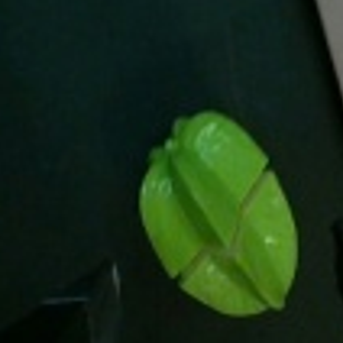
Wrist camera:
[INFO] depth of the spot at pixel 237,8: 0.22 m
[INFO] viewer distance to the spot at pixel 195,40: 0.22 m
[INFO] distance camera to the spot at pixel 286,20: 0.22 m
